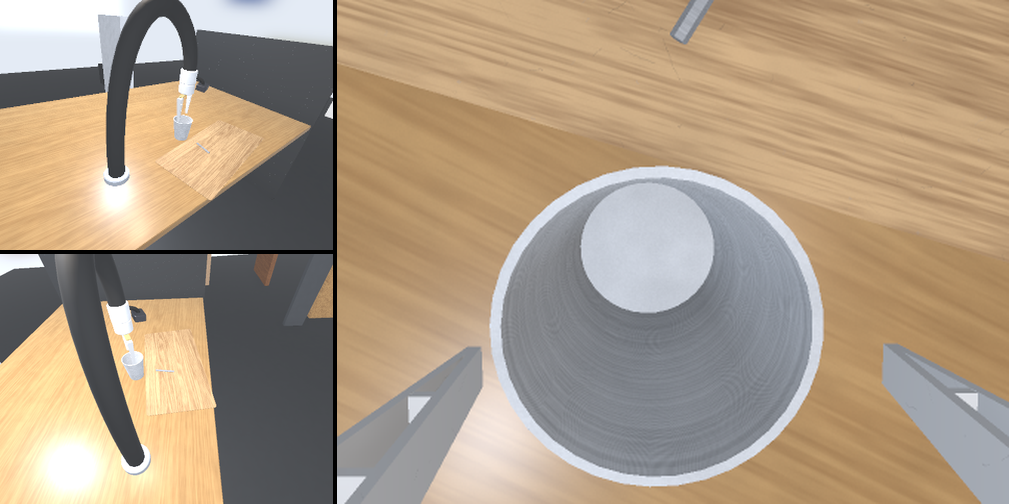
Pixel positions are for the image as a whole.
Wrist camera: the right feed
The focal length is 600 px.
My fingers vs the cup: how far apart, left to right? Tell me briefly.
Something like 0.3 cm to the left.

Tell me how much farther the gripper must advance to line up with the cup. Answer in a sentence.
It's 9.9 cm.

